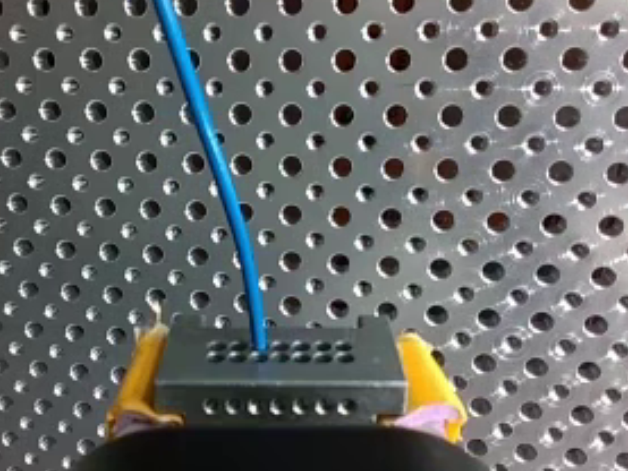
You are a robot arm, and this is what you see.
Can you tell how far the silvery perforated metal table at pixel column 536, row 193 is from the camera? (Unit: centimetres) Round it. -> 27 cm
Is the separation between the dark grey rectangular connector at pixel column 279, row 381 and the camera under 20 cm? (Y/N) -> Y
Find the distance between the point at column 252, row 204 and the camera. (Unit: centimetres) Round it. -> 28 cm
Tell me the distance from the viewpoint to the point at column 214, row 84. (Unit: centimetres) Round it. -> 27 cm
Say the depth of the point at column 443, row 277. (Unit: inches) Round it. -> 11 in
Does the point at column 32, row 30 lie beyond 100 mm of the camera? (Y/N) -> Y
